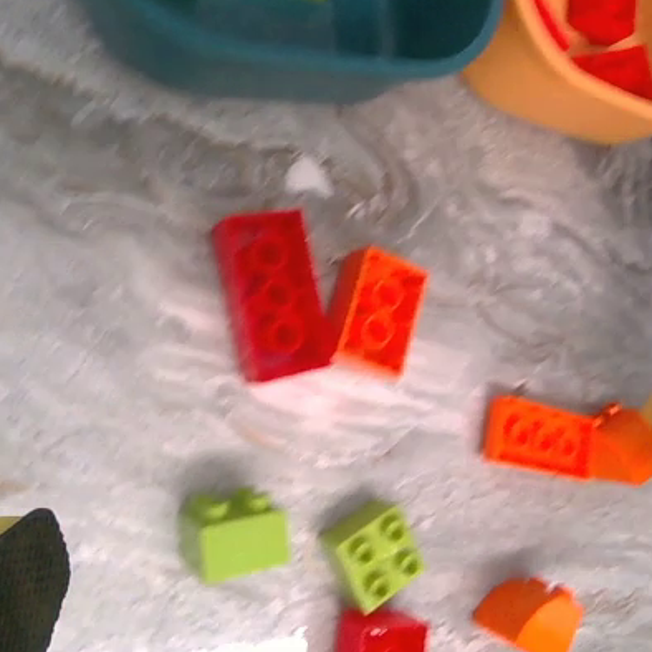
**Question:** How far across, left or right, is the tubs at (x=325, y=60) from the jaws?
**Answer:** left by 1.7 cm

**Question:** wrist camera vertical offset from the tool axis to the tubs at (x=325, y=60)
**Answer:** up by 5.4 cm

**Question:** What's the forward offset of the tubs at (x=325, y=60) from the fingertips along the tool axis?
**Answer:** 16.1 cm

